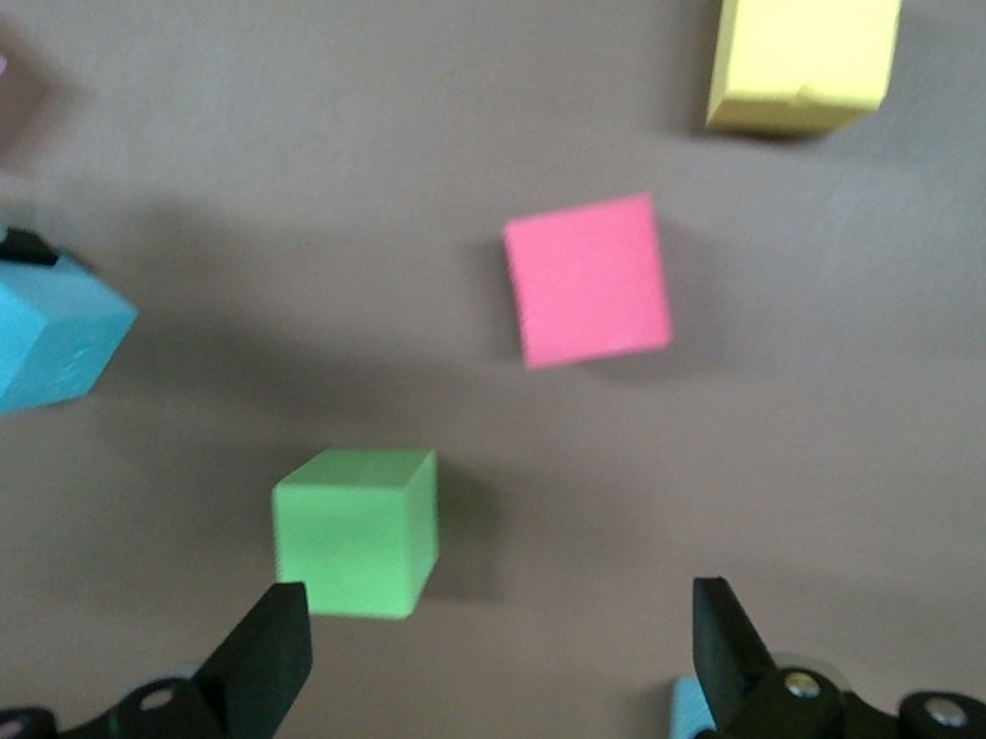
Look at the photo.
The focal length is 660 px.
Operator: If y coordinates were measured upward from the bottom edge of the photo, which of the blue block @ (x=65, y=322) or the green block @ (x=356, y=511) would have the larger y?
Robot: The blue block
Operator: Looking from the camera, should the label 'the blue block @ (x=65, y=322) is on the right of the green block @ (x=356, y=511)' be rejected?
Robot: Yes
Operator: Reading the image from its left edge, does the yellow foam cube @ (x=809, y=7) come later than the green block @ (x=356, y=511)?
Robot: Yes
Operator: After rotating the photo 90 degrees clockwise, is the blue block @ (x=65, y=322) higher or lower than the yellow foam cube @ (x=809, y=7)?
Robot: Higher
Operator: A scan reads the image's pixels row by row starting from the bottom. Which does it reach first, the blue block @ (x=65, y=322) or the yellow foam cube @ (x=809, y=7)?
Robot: The blue block
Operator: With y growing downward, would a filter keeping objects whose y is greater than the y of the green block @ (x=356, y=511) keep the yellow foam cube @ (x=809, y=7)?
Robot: No
